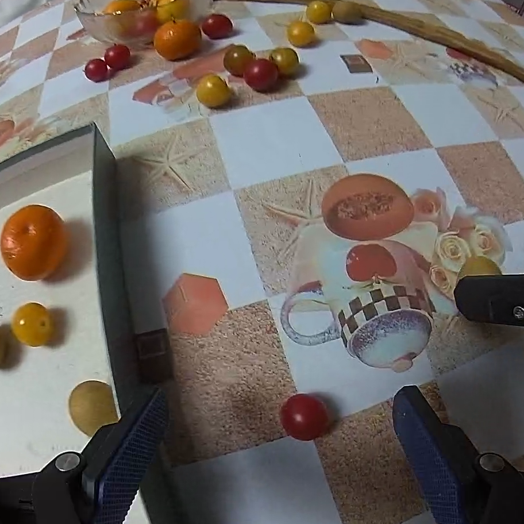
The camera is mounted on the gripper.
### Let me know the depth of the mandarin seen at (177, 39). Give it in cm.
It's 20.2 cm away.

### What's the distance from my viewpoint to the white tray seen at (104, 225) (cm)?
The depth is 15.3 cm.

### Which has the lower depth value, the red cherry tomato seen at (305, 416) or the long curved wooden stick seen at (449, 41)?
The red cherry tomato is in front.

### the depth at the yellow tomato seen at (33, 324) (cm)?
About 14.0 cm.

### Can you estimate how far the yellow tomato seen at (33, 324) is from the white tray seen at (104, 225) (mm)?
My estimate is 60 mm.

